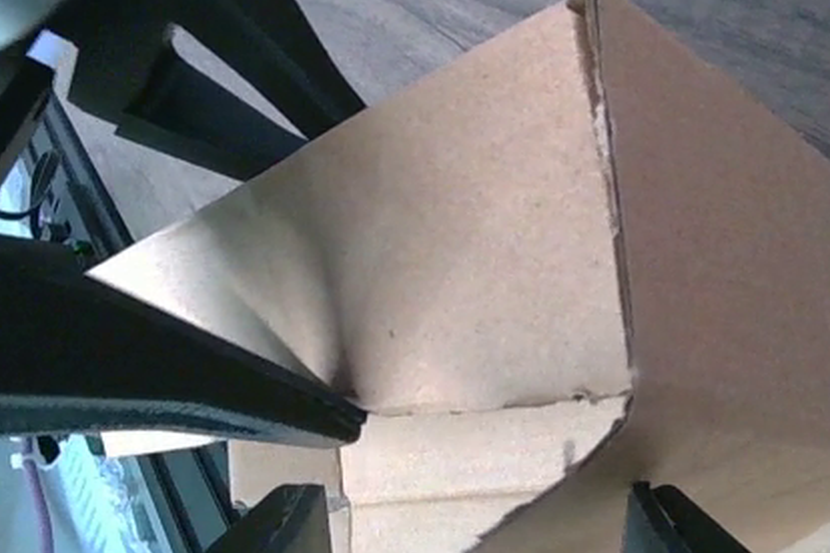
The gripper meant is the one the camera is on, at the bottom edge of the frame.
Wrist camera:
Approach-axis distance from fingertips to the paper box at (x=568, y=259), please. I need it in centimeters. Roughly 1.6 centimeters.
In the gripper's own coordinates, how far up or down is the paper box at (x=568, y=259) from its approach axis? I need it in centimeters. Up by 2.9 centimeters.
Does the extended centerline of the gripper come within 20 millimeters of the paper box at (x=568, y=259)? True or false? False.
